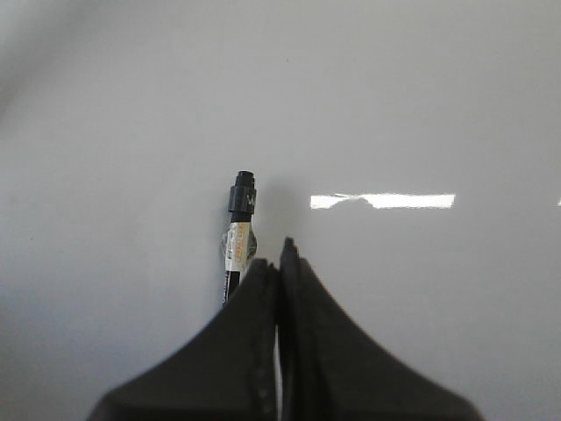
Prompt: How far does the camera sit from the board near (394, 105)? Use a full sentence.
Response: The board near (394, 105) appears at a camera distance of 15.1 inches.

Prompt: How much distance separates the camera from the black marker near (238, 230)? Use a full sentence.
Response: Along the camera's viewing axis, the black marker near (238, 230) is 13.3 inches out.

Prompt: Depth of point (261, 233) from the viewer? Use a full sentence.
Response: The depth at point (261, 233) is 14.6 inches.

Prompt: camera to point (78, 355) distance pls
Use a full sentence.
Response: In this image, the depth of point (78, 355) is roughly 14.4 inches.

